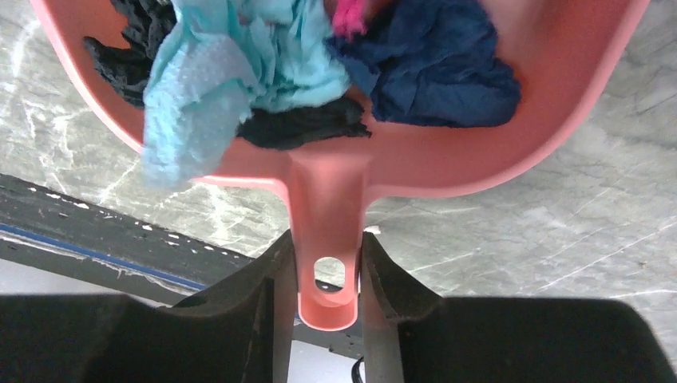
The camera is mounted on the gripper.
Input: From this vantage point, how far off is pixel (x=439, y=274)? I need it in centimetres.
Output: 22 centimetres
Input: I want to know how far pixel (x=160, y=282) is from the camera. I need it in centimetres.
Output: 26 centimetres
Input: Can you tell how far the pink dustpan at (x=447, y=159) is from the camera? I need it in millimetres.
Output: 110 millimetres
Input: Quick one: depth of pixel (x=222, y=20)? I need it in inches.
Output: 3 inches
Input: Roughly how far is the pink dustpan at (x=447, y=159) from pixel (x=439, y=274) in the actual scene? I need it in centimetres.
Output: 13 centimetres
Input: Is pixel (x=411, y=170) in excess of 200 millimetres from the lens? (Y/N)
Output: N
